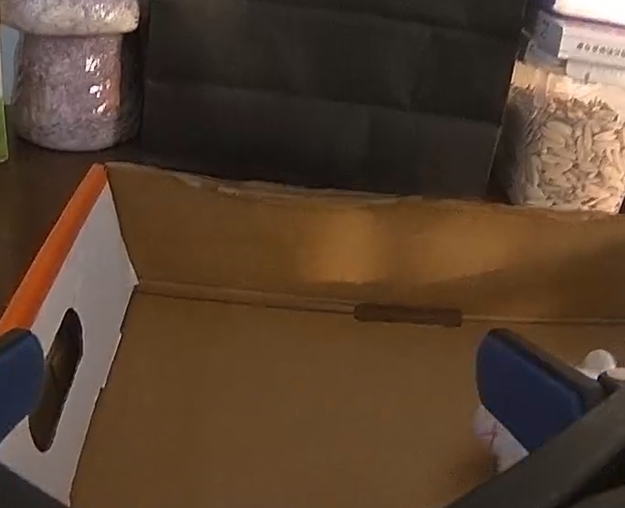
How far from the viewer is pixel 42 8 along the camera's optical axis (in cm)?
41.7

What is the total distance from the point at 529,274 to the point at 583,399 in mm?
265

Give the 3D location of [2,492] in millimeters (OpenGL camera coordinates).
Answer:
(-33, -27, -66)

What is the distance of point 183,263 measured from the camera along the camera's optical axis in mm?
343

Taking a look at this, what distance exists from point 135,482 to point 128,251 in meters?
0.13

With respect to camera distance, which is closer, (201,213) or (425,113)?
(201,213)

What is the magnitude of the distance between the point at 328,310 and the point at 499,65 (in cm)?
21.8

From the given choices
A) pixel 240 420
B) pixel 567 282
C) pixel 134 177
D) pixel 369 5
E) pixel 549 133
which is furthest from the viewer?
pixel 549 133

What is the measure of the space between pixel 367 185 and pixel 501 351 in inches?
14.70

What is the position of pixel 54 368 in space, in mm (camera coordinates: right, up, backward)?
(-93, -44, -234)

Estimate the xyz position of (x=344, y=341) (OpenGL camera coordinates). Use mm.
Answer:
(16, -44, -340)

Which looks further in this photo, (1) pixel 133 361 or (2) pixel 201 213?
(2) pixel 201 213

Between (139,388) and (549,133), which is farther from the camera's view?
(549,133)

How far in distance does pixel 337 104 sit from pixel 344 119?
12 mm

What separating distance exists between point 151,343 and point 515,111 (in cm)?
32.3

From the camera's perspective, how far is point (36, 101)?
473mm

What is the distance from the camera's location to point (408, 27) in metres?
0.44

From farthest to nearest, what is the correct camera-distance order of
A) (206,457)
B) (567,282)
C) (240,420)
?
(567,282)
(240,420)
(206,457)

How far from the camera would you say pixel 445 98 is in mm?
464

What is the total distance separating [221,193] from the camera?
0.32 metres

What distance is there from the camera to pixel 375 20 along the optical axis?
44.1 cm

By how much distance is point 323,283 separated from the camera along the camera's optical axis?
1.158 ft

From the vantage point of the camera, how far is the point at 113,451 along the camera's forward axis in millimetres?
257
